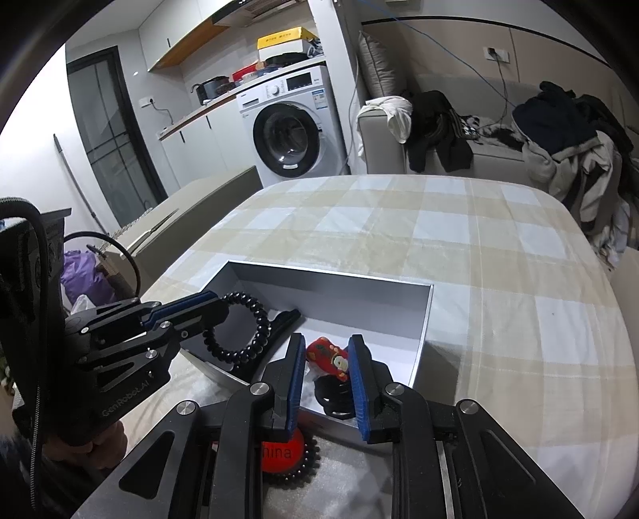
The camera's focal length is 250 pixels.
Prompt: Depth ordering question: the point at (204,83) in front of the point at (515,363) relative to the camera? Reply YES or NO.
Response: NO.

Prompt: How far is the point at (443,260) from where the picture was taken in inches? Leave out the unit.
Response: 9.9

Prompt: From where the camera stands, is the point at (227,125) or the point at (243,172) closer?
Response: point at (243,172)

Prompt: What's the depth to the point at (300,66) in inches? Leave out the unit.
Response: 37.9

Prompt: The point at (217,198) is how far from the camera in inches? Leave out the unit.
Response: 21.5

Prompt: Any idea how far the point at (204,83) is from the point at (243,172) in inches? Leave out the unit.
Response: 60.9

